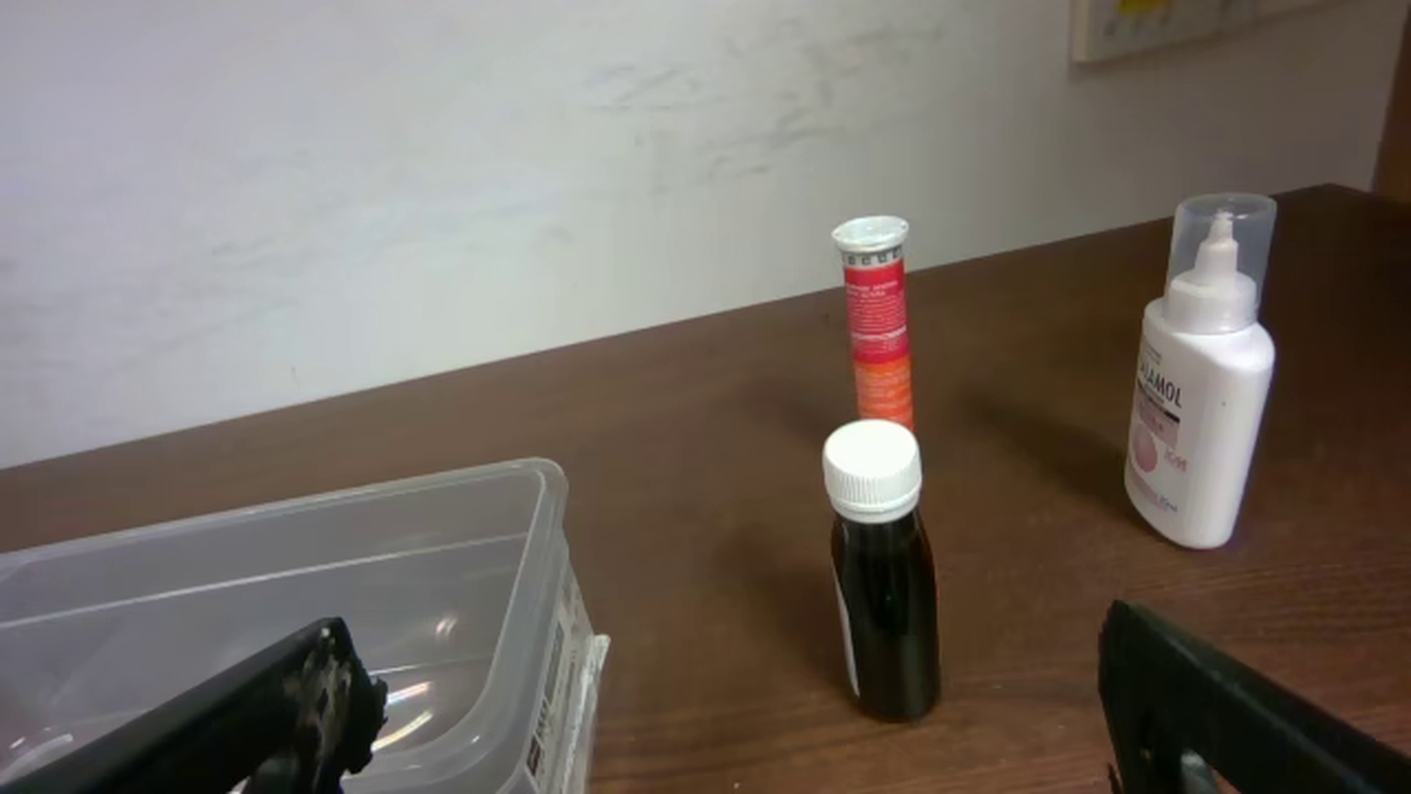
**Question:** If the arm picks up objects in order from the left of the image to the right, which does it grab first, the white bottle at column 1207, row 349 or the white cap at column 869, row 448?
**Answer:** the white cap

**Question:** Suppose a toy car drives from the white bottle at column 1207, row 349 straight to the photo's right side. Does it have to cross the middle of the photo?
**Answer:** no

